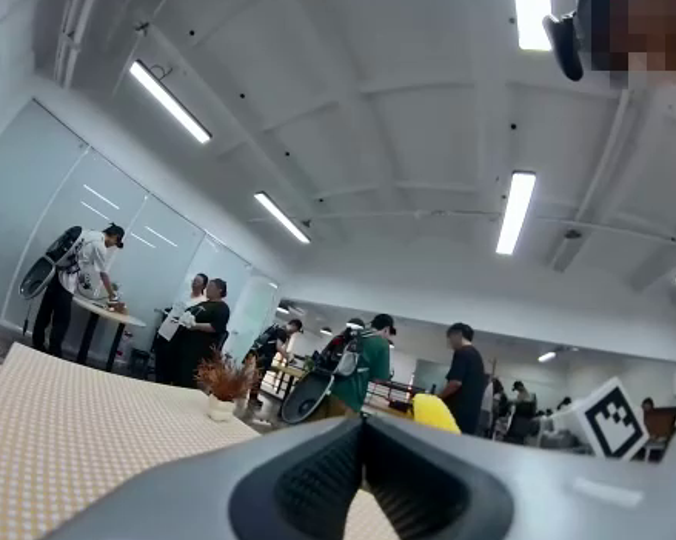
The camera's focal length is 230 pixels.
[INFO] the spot at pixel (324,286)-the spot at pixel (405,150) closer to camera: spot at pixel (405,150)
[INFO] the spot at pixel (464,131) compared to the spot at pixel (151,350), nearer: spot at pixel (464,131)
[INFO] sensor-to-spot at pixel (482,413) distance (feet): 7
[INFO] the spot at pixel (493,203) depth (feet): 9
[INFO] the spot at pixel (245,257) range from camera (feet): 14
[INFO] the spot at pixel (324,286) / the spot at pixel (482,413) distance (feet): 12
